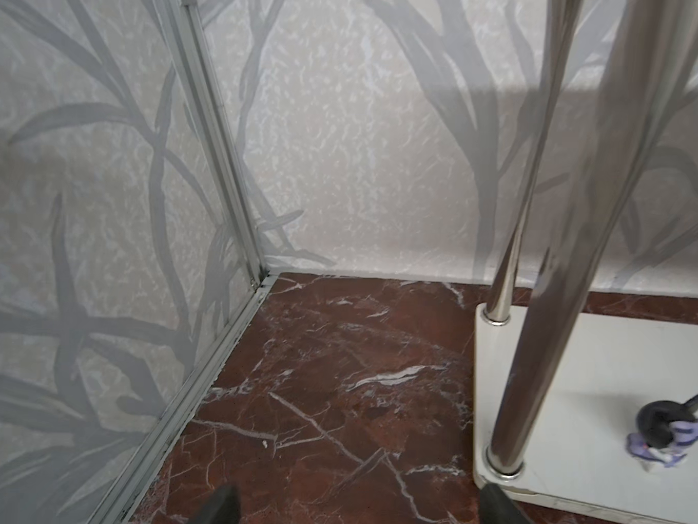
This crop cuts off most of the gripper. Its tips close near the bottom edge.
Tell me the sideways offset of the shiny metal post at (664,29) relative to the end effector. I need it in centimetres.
Should be 8.7 cm right.

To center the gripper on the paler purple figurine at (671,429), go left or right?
The paler purple figurine at (671,429)? right.

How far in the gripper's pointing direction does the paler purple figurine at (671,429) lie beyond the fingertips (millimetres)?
106 mm.

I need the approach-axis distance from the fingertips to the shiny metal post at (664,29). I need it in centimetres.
Still 5.8 cm.

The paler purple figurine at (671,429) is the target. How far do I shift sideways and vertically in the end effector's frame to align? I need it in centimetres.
Move 20.5 cm right and 8.2 cm down.

